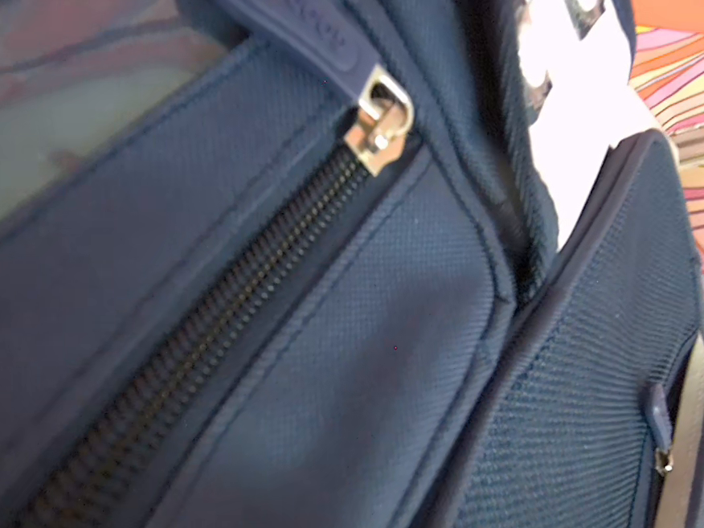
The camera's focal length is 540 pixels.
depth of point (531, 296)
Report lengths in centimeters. About 11.6 centimeters from the camera.
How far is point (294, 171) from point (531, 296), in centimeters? The distance is about 6.1 centimeters.
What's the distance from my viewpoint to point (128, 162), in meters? 0.070 meters or so.
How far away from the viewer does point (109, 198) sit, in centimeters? The depth is 6.9 centimeters.
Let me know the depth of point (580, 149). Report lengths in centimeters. I'd estimate 14.6 centimeters.
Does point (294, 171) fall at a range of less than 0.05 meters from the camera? nope
